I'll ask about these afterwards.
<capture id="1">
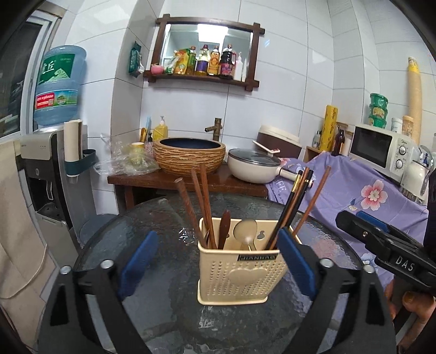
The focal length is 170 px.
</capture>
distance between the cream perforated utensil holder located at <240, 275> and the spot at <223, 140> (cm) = 102.2
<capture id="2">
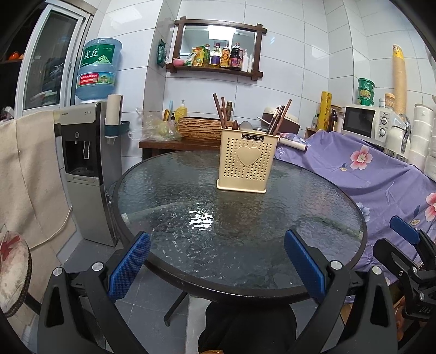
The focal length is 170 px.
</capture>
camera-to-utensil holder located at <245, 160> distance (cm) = 40.0
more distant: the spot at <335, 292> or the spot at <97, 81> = spot at <97, 81>
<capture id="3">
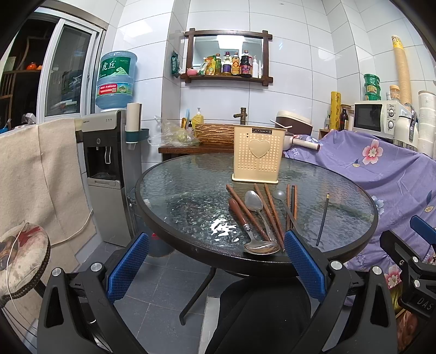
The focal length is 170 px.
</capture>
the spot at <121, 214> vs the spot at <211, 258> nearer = spot at <211, 258>
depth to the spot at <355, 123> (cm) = 86.4
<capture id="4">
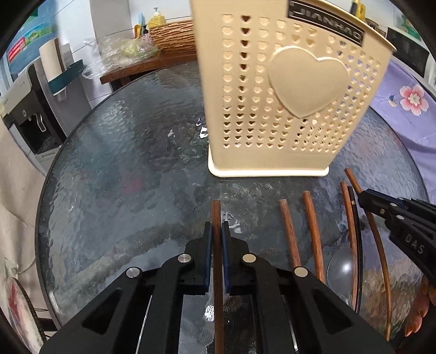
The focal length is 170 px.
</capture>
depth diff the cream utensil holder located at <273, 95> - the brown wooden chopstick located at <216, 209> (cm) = -4.6
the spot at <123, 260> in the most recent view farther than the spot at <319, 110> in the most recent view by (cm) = 2.3
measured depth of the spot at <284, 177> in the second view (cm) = 58.2
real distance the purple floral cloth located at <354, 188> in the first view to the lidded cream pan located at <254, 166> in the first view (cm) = 58.7
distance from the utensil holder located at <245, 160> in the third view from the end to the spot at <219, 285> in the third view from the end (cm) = 29.4
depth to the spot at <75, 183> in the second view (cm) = 74.8
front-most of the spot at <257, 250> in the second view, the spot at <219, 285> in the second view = spot at <219, 285> in the second view
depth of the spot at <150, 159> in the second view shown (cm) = 61.6
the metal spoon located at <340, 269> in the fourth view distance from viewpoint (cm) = 9.7
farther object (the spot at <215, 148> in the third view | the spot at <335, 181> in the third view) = spot at <215, 148> in the third view
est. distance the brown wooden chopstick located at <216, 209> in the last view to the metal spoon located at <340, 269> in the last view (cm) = 12.2
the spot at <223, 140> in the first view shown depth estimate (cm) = 113.8
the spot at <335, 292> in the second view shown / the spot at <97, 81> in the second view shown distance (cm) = 107.3
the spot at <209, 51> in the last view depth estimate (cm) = 6.6
